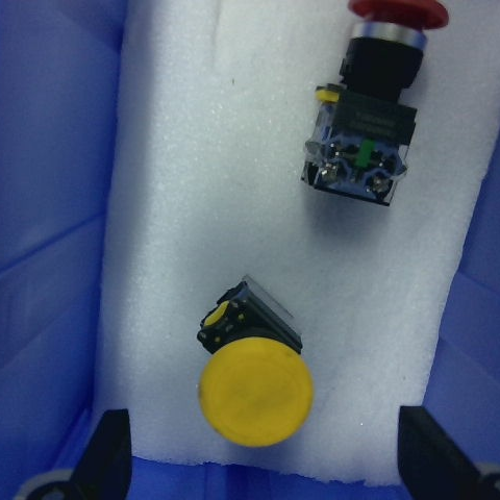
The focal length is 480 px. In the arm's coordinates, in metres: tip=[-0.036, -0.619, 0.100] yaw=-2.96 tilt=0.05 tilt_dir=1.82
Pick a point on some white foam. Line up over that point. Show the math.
White foam: at (213, 207)
Where the gripper would land: (260, 422)
Gap right in the picture ~ -0.016 m
Gap up in the picture ~ 0.067 m
Picture right, in the arm's axes = (cos(yaw), sin(yaw)) = (cos(-2.96), sin(-2.96)) = (-0.984, -0.181)
Picture up, in the arm's axes = (-sin(yaw), cos(yaw)) = (0.181, -0.984)
Move = gap right * picture right + gap up * picture up = -0.016 * (-0.984, -0.181) + 0.067 * (0.181, -0.984) = (0.028, -0.063) m
New position = tip + move = (-0.036, -0.619) + (0.028, -0.063) = (-0.008, -0.682) m
Distance to move = sqrt(0.028**2 + (-0.063)**2) = 0.069 m
Lined up before the move (within 0.02 m)? 0.069 >= 0.02, so no
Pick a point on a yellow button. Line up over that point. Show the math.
Yellow button: at (256, 384)
Where the gripper would land: (260, 422)
Gap right in the picture ~ -0.002 m
Gap up in the picture ~ 0.014 m
Picture right, in the arm's axes = (cos(yaw), sin(yaw)) = (cos(-2.96), sin(-2.96)) = (-0.984, -0.181)
Picture up, in the arm's axes = (-sin(yaw), cos(yaw)) = (0.181, -0.984)
Move = gap right * picture right + gap up * picture up = -0.002 * (-0.984, -0.181) + 0.014 * (0.181, -0.984) = (0.005, -0.013) m
New position = tip + move = (-0.036, -0.619) + (0.005, -0.013) = (-0.031, -0.632) m
Distance to move = sqrt(0.005**2 + (-0.013)**2) = 0.014 m
Lined up before the move (within 0.02 m)? 0.014 < 0.02, so yes
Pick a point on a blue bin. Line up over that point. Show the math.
Blue bin: at (31, 67)
Where the gripper would land: (260, 422)
Gap right in the picture ~ -0.064 m
Gap up in the picture ~ 0.113 m
Picture right, in the arm's axes = (cos(yaw), sin(yaw)) = (cos(-2.96), sin(-2.96)) = (-0.984, -0.181)
Picture up, in the arm's axes = (-sin(yaw), cos(yaw)) = (0.181, -0.984)
Move = gap right * picture right + gap up * picture up = -0.064 * (-0.984, -0.181) + 0.113 * (0.181, -0.984) = (0.083, -0.100) m
New position = tip + move = (-0.036, -0.619) + (0.083, -0.100) = (0.047, -0.719) m
Distance to move = sqrt(0.083**2 + (-0.100)**2) = 0.130 m
Lined up before the move (within 0.02 m)? 0.130 >= 0.02, so no
